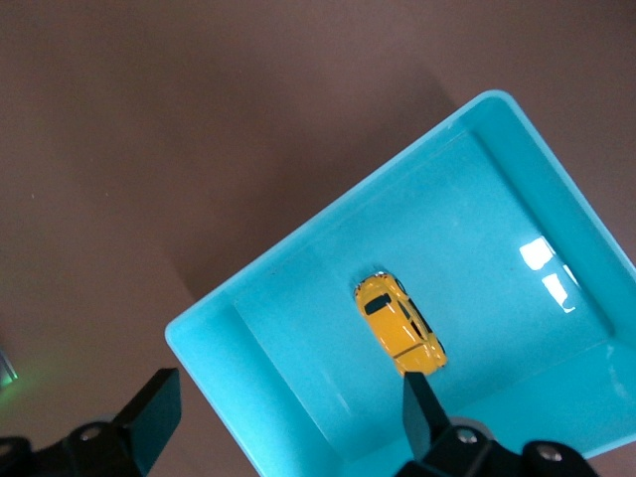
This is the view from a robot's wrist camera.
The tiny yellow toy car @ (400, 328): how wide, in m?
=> 0.04 meters
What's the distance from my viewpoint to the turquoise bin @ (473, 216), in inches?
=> 13 inches
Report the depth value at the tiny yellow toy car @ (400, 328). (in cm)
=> 34 centimeters
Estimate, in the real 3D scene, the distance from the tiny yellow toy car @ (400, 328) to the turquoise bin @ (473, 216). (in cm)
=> 12 centimeters
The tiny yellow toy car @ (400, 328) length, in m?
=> 0.10 meters
